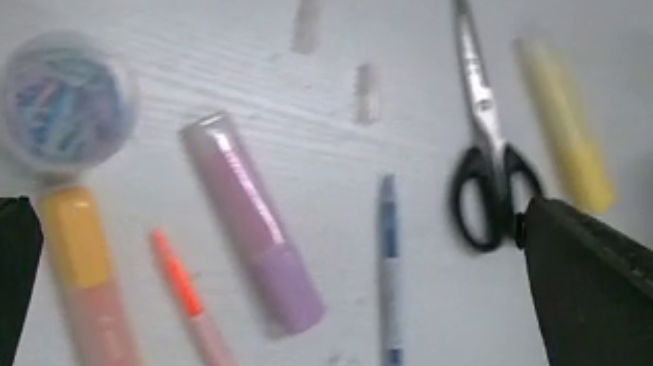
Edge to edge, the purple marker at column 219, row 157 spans 27 millimetres.
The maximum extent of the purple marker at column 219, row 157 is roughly 117 millimetres.
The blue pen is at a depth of 441 millimetres.
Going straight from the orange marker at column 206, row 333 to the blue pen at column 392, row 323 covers 105 millimetres.
